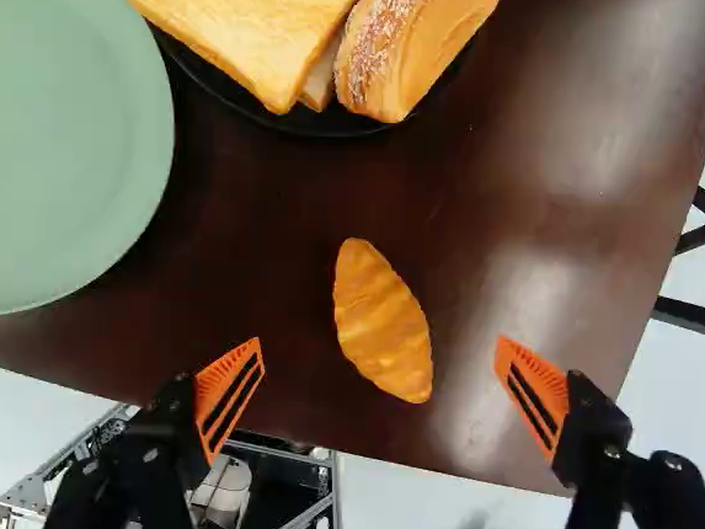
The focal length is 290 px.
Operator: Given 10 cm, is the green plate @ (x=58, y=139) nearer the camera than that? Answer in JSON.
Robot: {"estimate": false}
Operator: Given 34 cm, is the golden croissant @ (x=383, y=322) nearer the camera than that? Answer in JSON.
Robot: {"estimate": true}
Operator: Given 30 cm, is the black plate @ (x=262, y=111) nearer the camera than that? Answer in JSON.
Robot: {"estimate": true}
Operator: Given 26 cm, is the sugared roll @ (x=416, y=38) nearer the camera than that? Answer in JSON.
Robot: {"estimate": true}
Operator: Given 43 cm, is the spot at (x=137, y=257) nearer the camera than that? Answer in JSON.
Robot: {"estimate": true}
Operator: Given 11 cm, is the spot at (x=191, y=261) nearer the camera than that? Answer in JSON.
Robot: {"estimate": false}
